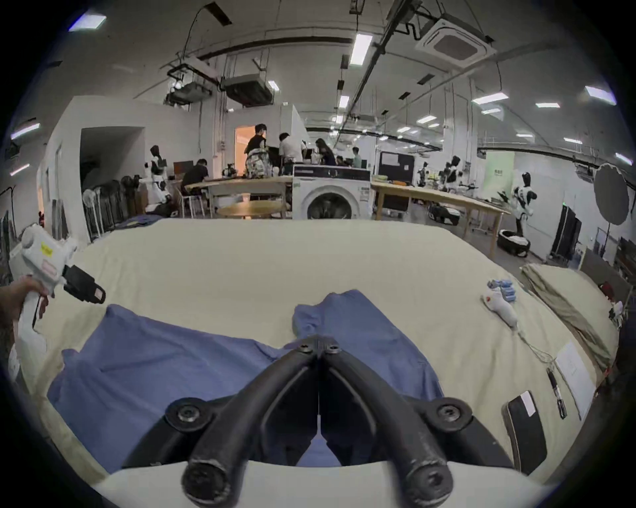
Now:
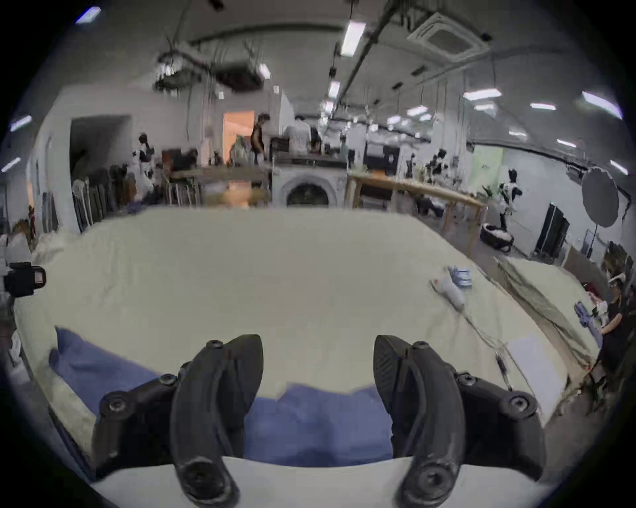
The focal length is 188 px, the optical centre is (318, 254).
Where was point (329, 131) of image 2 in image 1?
[338, 144]
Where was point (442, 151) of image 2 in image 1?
[456, 158]
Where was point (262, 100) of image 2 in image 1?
[273, 114]
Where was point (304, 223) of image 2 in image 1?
[337, 237]
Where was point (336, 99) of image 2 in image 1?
[345, 111]
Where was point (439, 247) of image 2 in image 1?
[477, 260]
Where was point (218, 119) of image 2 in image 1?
[229, 133]
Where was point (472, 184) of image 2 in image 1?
[486, 189]
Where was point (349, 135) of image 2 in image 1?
[361, 146]
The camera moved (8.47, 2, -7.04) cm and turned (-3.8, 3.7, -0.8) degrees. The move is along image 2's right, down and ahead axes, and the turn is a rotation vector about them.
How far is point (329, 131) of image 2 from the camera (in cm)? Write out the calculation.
In image 1: (338, 144)
Lens distortion: too large to triangulate
Depth ≈ 653.2 cm
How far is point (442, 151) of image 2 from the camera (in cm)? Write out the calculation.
In image 1: (456, 158)
Lens distortion: too large to triangulate
Depth ≈ 310.9 cm
